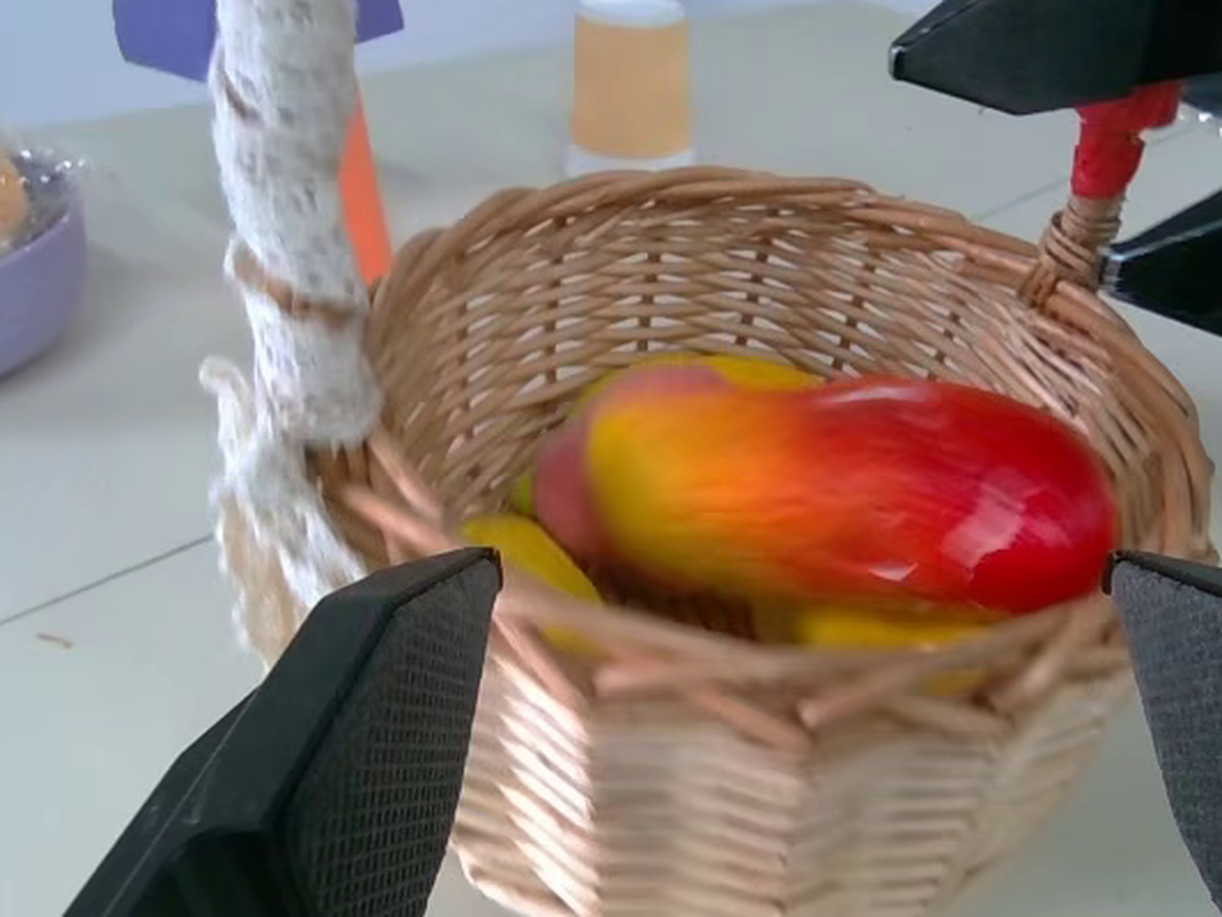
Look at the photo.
Before I go further, how long is the elongated red-yellow fruit near (862,488) (centimeters)? Just the number.
13.2
what's the real distance the elongated red-yellow fruit near (862,488) to the wicker basket near (692,794)
Give it in centimeters. Just the number.
6.8
Depth reading at the wicker basket (centimeters)? Just the number.
14.3
In the real world, how wide is the elongated red-yellow fruit near (862,488) (centimeters)? Just the number.
4.5
